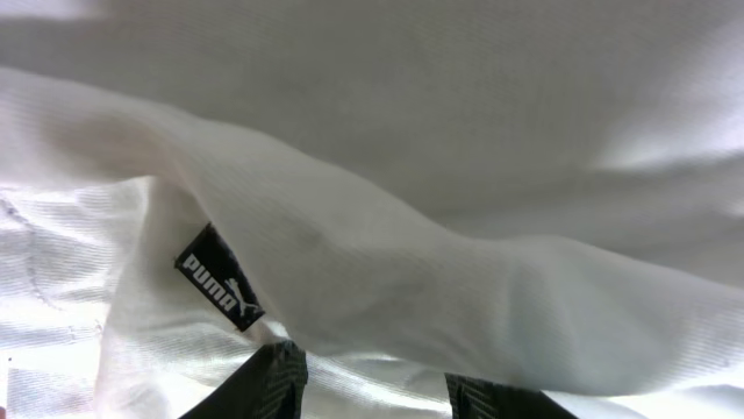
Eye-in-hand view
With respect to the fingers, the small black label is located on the left.
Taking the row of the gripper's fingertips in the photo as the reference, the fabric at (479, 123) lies above it.
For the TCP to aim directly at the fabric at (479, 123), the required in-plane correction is 2.0 centimetres right and 5.6 centimetres up.
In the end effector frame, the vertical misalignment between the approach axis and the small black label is 2.8 centimetres up.
